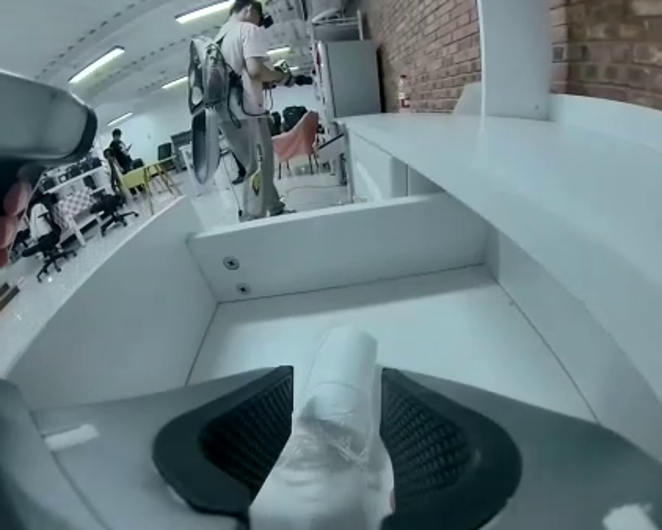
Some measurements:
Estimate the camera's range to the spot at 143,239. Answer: 0.143 m
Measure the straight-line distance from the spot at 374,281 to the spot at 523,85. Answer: 0.689 m
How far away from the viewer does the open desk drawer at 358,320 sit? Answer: 0.194 m
